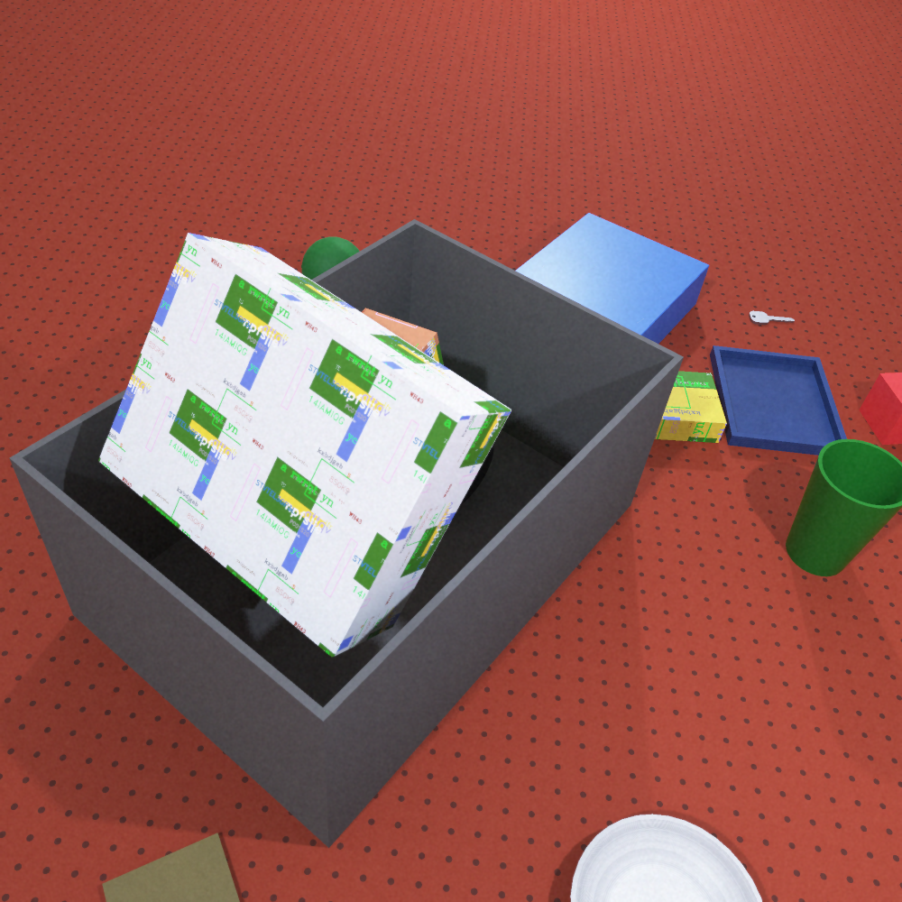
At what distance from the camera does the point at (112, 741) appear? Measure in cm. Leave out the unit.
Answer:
58.8
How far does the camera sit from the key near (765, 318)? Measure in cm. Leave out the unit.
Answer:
97.7
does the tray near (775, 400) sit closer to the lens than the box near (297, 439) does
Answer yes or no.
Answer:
No
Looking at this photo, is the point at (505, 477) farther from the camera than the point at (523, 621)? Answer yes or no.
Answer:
Yes
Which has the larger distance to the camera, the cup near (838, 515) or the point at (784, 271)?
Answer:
point at (784, 271)
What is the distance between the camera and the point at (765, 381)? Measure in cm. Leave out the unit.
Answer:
90.1
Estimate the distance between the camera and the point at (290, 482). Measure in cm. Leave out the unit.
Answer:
48.0
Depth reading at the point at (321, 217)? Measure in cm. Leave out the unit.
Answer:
104.9
